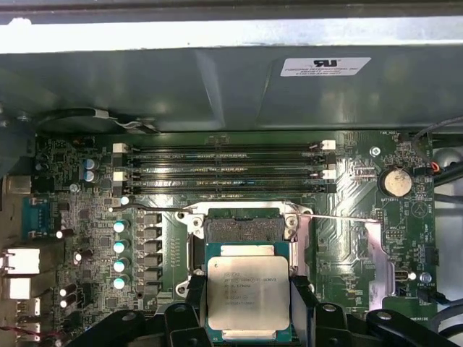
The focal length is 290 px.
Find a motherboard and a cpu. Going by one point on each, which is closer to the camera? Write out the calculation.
Motherboard: at (347, 253), depth ~ 21.3 cm
Cpu: at (250, 296), depth ~ 15.0 cm
Comparison: 15.0 < 21.3
Closer: cpu
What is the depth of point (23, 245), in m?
0.20
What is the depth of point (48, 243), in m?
0.20
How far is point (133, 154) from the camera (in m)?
0.21
